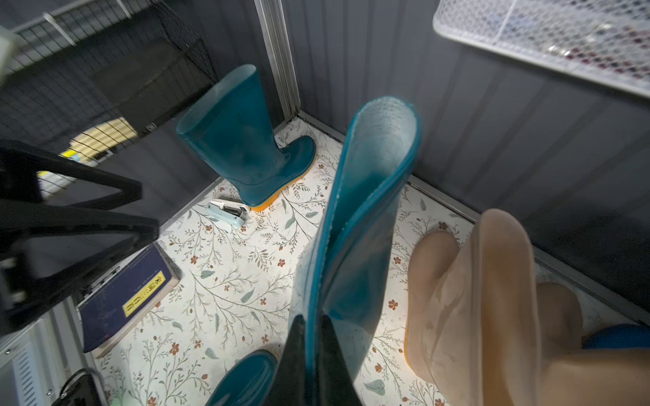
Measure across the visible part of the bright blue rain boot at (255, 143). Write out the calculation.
Actual size ≈ 25.8 cm
Edge pixels: (208, 91), (291, 183)
Size in the image = sqrt((291 - 208)^2 + (183 - 91)^2) = 124 px
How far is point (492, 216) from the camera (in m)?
0.215
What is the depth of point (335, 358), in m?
0.069
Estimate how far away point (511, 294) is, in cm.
18.3
